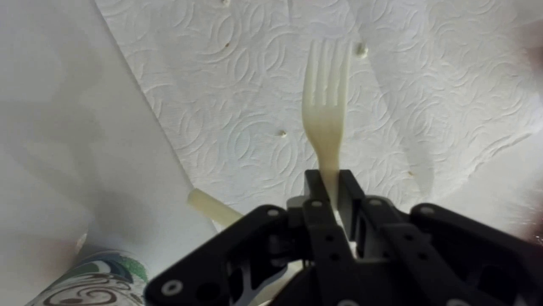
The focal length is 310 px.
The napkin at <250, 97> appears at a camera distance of 24.1 cm.
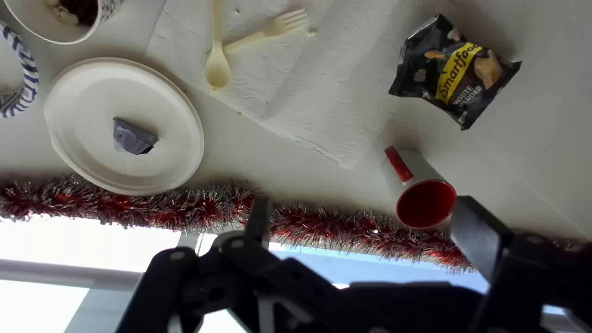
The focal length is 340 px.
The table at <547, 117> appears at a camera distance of 55.0 cm.
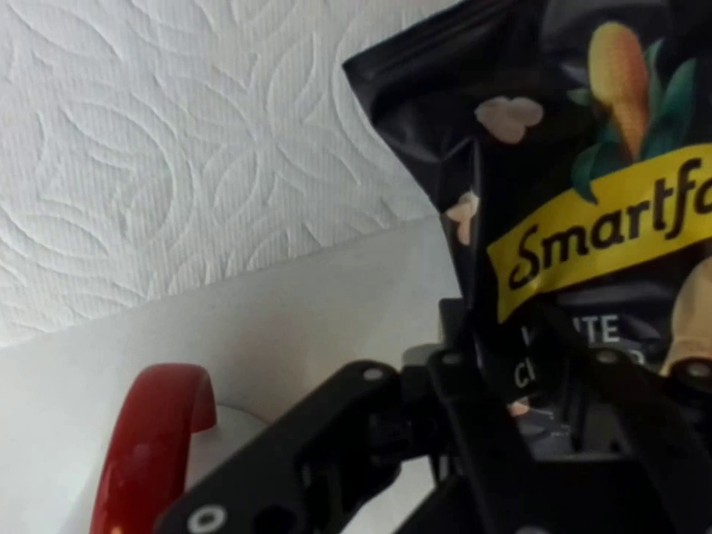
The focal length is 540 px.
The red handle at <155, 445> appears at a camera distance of 12.0 cm.
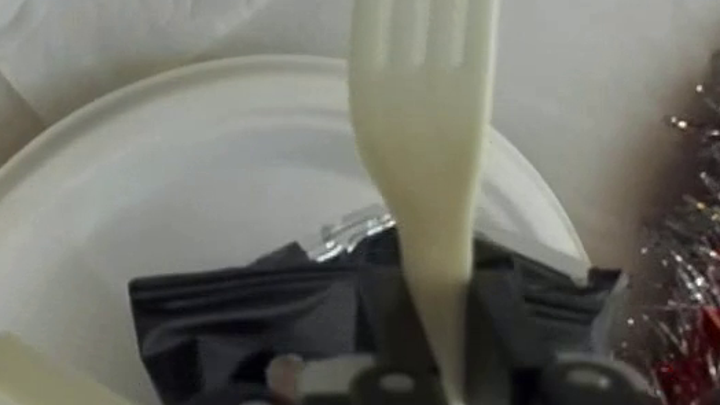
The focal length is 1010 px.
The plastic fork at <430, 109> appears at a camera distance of 17.8 cm.
